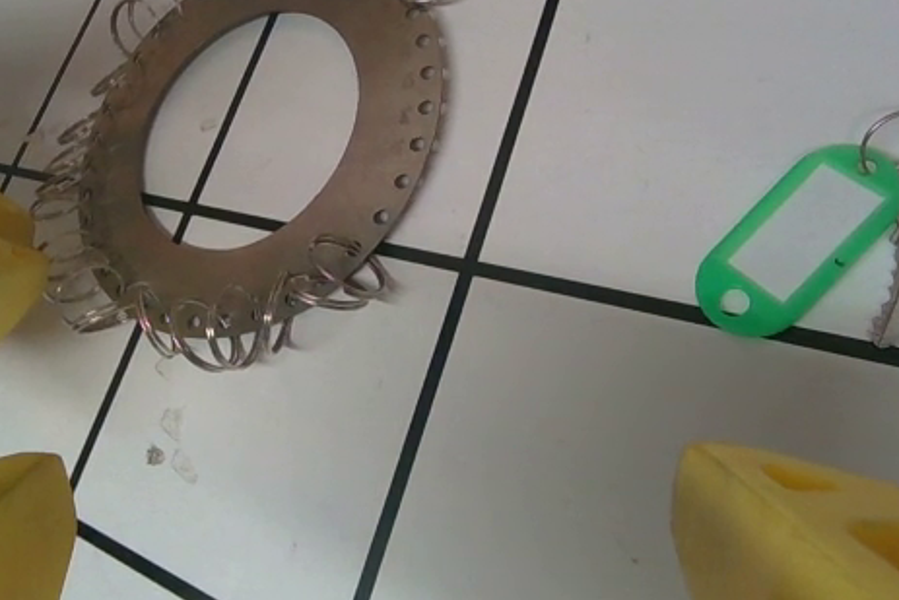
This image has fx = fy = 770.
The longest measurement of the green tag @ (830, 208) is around 50 mm.
